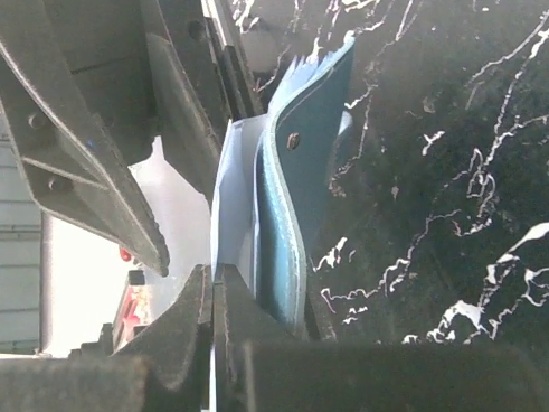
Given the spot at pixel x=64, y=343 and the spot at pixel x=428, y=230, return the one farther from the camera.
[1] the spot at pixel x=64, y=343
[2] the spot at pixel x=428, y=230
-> 1
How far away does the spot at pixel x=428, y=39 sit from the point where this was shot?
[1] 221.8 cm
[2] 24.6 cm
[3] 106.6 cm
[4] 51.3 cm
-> 2
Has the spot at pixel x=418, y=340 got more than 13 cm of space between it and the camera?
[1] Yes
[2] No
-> 1
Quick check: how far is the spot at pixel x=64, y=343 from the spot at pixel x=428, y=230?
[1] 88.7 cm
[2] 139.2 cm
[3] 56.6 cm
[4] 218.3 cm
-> 4
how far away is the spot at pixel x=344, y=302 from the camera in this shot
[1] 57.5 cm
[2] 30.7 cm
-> 2
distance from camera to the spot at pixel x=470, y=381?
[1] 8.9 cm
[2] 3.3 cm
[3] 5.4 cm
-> 2
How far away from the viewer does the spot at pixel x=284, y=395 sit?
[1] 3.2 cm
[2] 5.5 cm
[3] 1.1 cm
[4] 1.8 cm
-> 1
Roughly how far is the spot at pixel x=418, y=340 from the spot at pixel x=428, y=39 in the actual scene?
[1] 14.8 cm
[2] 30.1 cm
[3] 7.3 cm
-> 1
